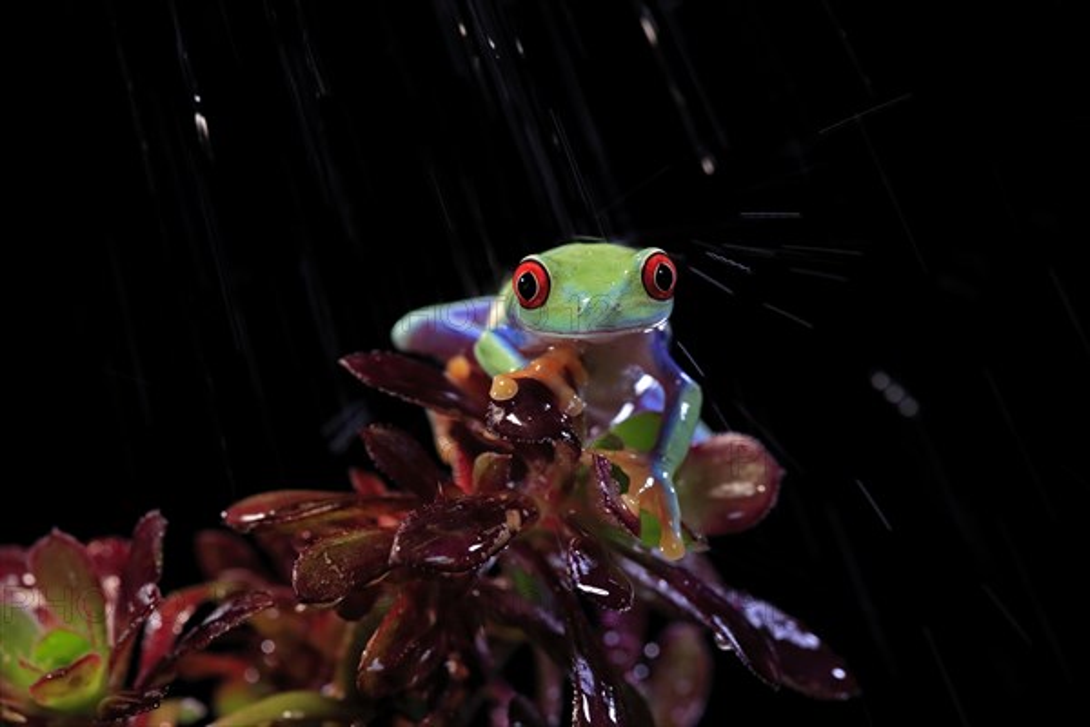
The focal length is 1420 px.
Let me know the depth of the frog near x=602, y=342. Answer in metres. Roughly 0.170 metres.
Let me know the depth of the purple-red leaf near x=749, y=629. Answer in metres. Roughly 0.162 metres.
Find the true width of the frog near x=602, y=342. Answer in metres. About 0.025 metres across.
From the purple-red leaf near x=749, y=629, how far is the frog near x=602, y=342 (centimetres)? Around 3.8 centimetres, point to point.
